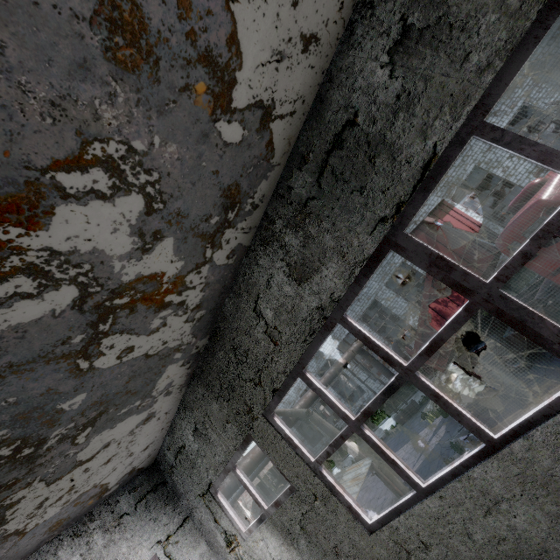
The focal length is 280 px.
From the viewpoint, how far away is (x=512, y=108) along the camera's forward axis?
19781 mm

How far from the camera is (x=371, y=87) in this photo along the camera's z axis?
333 centimetres

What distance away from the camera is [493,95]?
277 cm

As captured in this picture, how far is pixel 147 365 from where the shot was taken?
477cm

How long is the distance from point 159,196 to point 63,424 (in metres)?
3.73

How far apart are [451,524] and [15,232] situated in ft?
19.1

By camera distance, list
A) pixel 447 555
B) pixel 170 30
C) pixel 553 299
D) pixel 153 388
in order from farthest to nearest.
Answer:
1. pixel 553 299
2. pixel 153 388
3. pixel 447 555
4. pixel 170 30

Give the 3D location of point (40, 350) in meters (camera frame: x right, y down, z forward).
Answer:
(-2.58, 0.76, 3.02)

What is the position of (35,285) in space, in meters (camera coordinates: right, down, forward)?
(-2.22, 0.05, 2.55)

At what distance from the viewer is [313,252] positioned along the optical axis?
13.6 ft

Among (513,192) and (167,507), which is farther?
(513,192)

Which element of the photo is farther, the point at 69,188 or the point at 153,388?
the point at 153,388

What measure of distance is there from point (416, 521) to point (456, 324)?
296cm

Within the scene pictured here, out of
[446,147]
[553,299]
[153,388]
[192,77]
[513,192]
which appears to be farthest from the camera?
[513,192]

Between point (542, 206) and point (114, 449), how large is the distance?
10973 millimetres

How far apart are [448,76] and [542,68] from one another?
82.8 ft

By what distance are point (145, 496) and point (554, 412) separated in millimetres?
9205

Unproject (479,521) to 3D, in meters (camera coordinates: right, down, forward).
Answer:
(2.49, 3.02, 3.49)

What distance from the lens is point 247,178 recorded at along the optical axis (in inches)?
147

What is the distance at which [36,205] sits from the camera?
217cm

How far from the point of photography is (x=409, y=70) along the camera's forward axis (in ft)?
10.1

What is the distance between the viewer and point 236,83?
2779 millimetres

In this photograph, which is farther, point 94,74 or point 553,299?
point 553,299
